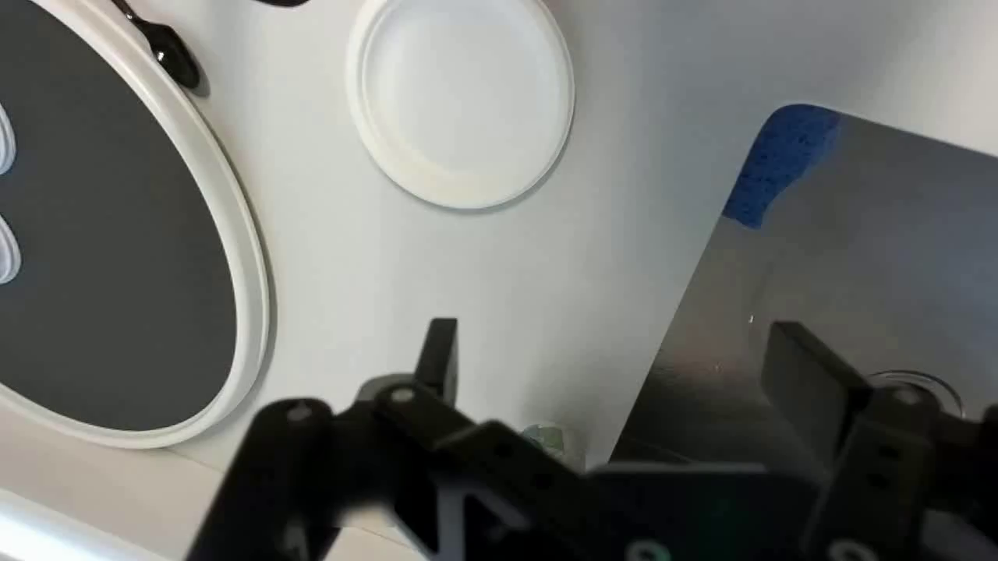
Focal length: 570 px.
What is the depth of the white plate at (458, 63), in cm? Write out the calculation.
Real span ≈ 15.0 cm
Opposite edges: (349, 104), (573, 104)
Span in the image = 573 - 349 = 224 px
Distance = focal length * real span / span in the image = 570 * 15.0 / 224 = 38.2 cm
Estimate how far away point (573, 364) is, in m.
0.444
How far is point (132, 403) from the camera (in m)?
0.571
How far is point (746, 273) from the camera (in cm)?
55.9
